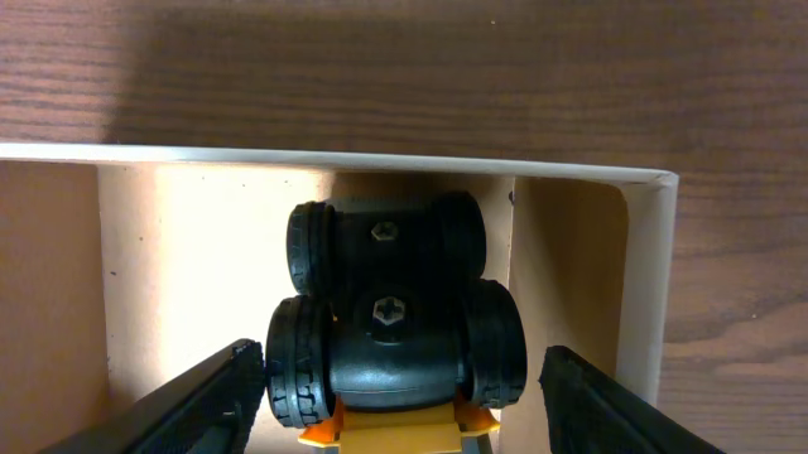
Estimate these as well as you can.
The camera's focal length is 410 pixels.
Check whether the end effector's approach axis comes within 2.3 centimeters of the wheeled toy.
a. No b. Yes
b
